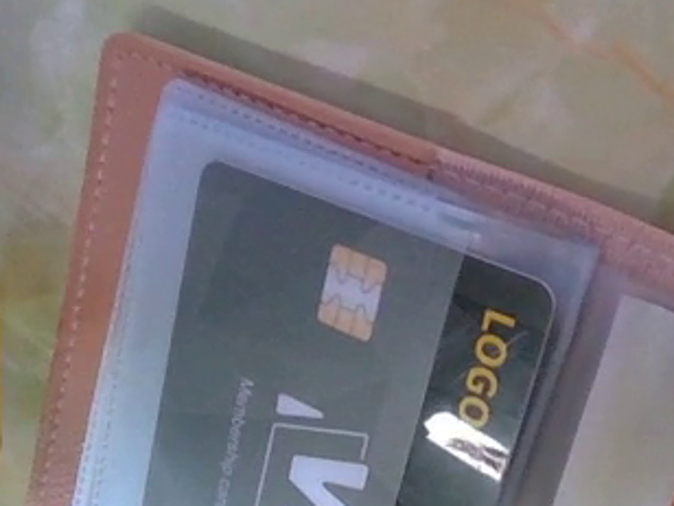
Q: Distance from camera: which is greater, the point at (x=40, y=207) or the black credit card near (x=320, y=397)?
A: the point at (x=40, y=207)
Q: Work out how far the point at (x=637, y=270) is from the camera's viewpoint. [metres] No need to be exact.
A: 0.10 metres
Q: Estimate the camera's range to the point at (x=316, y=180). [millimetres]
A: 116 millimetres
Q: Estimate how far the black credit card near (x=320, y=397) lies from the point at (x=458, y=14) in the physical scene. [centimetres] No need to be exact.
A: 5 centimetres
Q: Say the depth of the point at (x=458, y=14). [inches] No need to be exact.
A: 4 inches
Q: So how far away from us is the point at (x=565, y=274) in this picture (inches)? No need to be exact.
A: 4 inches
